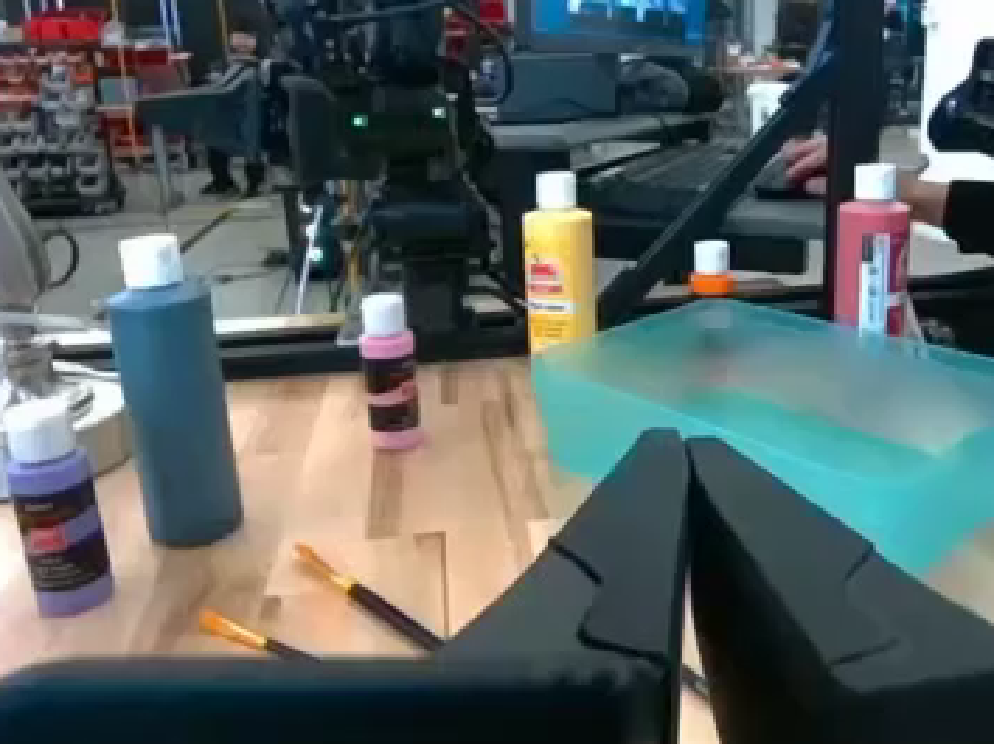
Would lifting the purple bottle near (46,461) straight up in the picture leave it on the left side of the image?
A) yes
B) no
A
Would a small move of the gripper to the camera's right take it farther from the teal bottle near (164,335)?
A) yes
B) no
A
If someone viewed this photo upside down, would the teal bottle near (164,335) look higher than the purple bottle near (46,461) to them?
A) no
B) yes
A
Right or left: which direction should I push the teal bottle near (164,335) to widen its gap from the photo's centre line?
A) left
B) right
A
